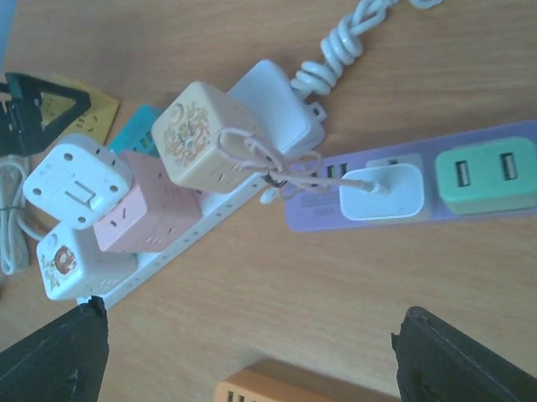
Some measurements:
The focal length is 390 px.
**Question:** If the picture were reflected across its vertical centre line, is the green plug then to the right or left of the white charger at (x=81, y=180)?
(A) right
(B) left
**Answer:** B

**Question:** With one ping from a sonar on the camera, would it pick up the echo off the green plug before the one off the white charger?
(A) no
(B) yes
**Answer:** B

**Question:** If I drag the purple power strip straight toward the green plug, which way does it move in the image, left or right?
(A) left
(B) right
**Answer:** B

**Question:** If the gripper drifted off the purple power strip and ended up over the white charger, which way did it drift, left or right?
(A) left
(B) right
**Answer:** A

